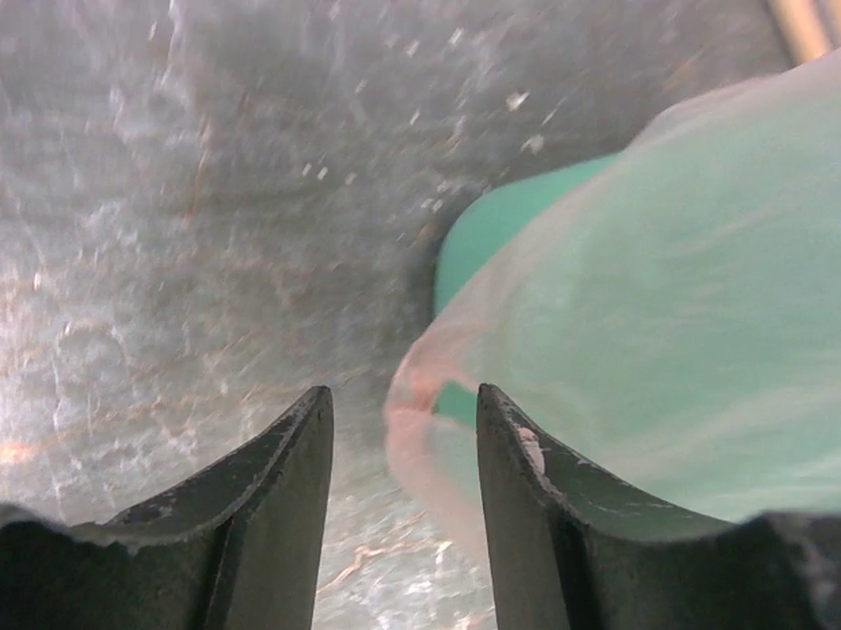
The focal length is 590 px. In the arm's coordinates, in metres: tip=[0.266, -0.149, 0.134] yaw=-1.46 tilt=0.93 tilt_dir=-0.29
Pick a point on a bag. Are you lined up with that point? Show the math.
Bag: at (719, 317)
Where the gripper would land if it went straight down: (274, 356)
Error right in the picture ≈ 0.060 m
Error up in the picture ≈ 0.022 m
Picture right, in the arm's axes = (cos(yaw), sin(yaw)) = (cos(-1.46), sin(-1.46)) = (0.111, -0.994)
Picture up, in the arm's axes = (-sin(yaw), cos(yaw)) = (0.994, 0.111)
Move = error right × picture right + error up × picture up = 0.060 × (0.111, -0.994) + 0.022 × (0.994, 0.111) = (0.029, -0.057) m
New position = tip + move = (0.266, -0.149) + (0.029, -0.057) = (0.295, -0.206) m
Length of the move = √(0.029² + (-0.057)²) = 0.064 m
Lined up (within 0.02 m)? 0.064 ≥ 0.02, so no
